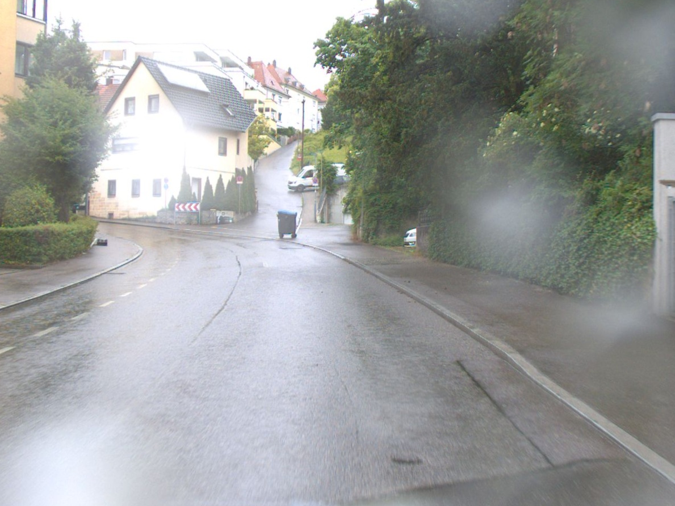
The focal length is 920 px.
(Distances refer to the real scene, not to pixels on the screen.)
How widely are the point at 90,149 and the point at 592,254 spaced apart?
21587mm

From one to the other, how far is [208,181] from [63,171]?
33.2 m

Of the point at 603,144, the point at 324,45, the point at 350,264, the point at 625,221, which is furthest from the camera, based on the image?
the point at 324,45

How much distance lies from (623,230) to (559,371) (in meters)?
5.66

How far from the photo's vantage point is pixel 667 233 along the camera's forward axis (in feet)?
42.8

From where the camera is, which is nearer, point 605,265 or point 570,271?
point 605,265

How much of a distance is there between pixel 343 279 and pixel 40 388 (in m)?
14.7

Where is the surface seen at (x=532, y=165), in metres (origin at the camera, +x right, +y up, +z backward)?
(4.75, 2.04, -22.15)

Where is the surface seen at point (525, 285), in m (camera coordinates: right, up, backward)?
(3.96, -0.65, -19.22)

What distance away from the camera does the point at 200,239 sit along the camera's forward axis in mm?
65324

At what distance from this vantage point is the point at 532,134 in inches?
774

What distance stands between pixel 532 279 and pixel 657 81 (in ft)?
18.2

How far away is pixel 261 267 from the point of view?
27.3 m

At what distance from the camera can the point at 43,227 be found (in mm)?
25873

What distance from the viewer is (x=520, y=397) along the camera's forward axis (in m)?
8.08

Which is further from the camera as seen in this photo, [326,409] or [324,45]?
[324,45]

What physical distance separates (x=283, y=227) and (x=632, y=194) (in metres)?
35.8

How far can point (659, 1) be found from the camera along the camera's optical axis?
14.7m

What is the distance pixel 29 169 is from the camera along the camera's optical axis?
102 feet

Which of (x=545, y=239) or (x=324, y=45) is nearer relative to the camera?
(x=545, y=239)

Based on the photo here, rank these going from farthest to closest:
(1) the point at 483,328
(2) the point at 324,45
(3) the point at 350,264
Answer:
(2) the point at 324,45 > (3) the point at 350,264 > (1) the point at 483,328

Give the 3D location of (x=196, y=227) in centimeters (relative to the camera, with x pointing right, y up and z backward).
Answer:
(-1000, 172, -6534)

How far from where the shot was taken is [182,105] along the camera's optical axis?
67.6 meters
